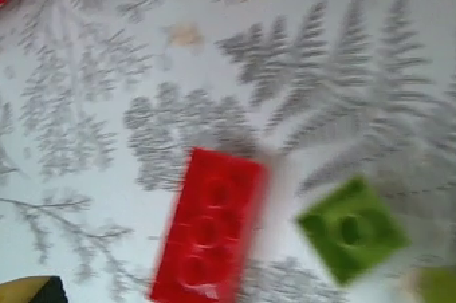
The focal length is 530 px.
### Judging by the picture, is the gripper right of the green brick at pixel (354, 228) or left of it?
Left

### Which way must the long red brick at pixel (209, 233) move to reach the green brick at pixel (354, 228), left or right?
Right

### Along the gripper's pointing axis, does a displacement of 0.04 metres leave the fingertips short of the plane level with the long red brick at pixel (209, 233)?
Yep

